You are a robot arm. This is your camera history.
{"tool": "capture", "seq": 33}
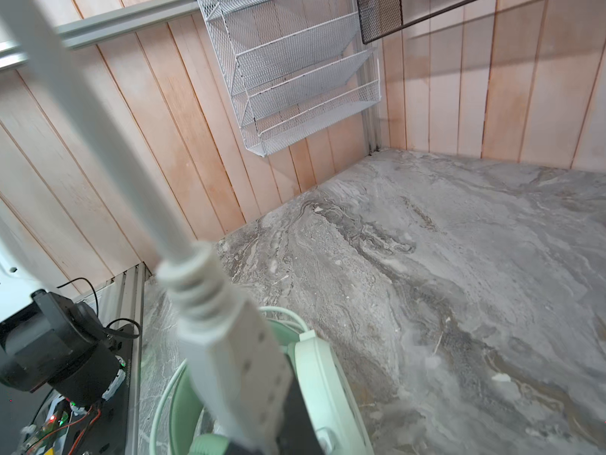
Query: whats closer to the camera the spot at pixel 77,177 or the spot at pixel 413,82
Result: The spot at pixel 77,177, I think.
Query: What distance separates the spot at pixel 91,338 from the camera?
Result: 25.8 centimeters.
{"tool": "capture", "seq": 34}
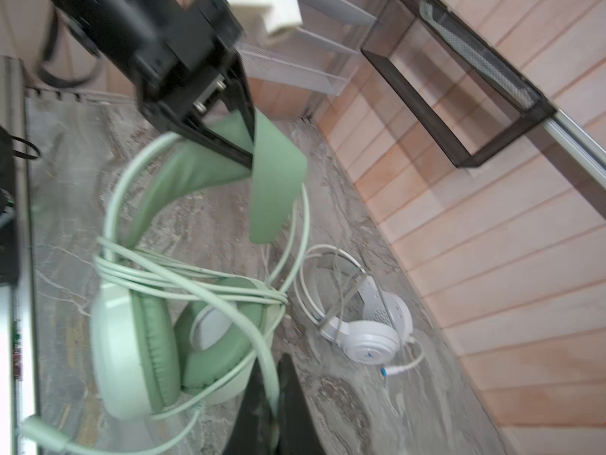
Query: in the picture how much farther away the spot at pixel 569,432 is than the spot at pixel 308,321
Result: Roughly 8.1 centimeters.
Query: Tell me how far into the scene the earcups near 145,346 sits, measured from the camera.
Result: 13.3 centimeters, roughly.
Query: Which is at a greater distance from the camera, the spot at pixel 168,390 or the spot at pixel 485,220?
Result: The spot at pixel 485,220 sits farther back.
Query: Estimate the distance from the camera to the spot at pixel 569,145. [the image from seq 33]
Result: 48.3 centimeters from the camera.
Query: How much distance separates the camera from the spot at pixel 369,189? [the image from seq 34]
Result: 77.7 centimeters.
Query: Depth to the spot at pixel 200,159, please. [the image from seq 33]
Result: I'd estimate 59.0 centimeters.
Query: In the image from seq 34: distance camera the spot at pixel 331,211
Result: Depth: 66.5 centimeters.
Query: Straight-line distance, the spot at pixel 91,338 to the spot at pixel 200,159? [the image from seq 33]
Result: 43.0 centimeters or so.
